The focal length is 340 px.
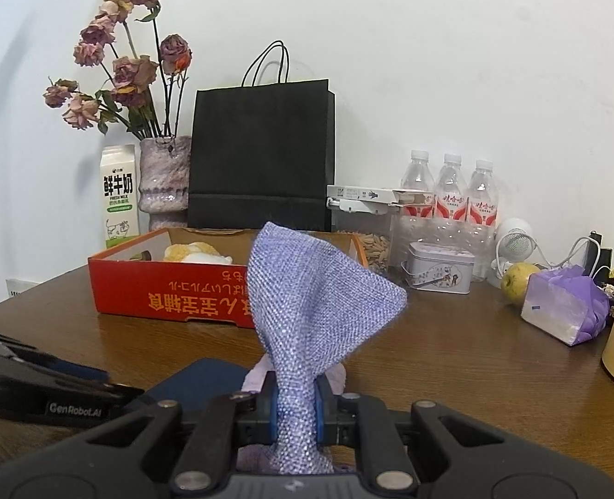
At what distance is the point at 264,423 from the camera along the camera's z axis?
0.276 ft

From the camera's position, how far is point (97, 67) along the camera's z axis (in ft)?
2.355

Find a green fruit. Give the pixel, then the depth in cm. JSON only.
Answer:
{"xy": [519, 280], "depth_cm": 44.8}

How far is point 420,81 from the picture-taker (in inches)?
23.05

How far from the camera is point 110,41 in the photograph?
1.534ft

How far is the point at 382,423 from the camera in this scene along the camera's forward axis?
3.02 inches

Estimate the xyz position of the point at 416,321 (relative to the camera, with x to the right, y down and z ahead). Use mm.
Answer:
(135, 86, 401)

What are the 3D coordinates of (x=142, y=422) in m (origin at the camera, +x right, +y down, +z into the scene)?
(-0.041, 0.042, 0.071)

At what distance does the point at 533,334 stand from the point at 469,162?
0.356m

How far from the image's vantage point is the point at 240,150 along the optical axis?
0.578 meters

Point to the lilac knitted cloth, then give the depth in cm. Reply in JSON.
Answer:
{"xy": [313, 303], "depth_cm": 14.6}

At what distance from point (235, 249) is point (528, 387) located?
1.576 feet

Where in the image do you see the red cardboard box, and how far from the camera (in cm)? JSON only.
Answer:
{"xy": [165, 289], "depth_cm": 35.7}

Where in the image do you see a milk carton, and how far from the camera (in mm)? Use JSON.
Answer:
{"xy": [119, 197], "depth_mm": 599}

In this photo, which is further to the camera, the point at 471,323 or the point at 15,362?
the point at 471,323

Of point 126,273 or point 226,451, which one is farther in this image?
point 126,273

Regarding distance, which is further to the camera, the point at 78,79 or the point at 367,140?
the point at 78,79

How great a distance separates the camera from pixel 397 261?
0.605 meters

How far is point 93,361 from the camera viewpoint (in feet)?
0.885

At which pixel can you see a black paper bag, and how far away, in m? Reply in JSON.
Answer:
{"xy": [262, 160], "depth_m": 0.572}

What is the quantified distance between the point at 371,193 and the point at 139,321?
37.9 cm

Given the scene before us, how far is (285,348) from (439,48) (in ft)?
2.225
